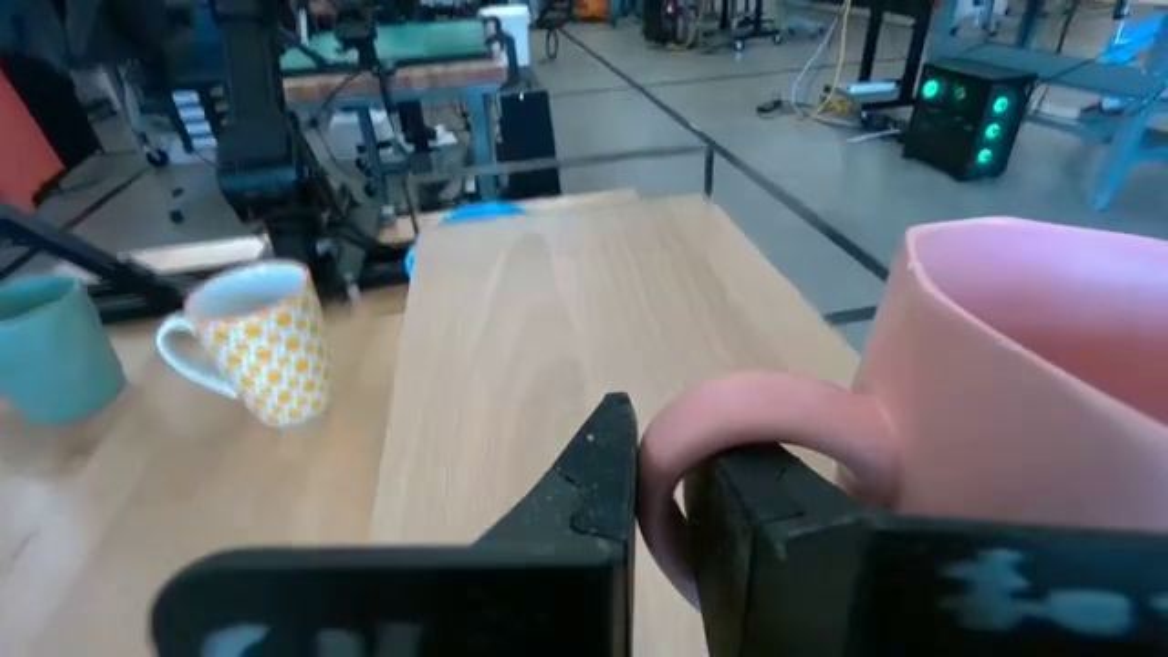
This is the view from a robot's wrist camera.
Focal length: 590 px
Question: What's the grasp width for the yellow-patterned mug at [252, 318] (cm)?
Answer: 10.9 centimetres

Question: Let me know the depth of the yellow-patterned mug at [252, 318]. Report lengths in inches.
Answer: 15.6 inches

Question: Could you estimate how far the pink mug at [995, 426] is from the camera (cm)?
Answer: 6.8 centimetres

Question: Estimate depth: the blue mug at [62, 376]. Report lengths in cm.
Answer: 46.4 centimetres

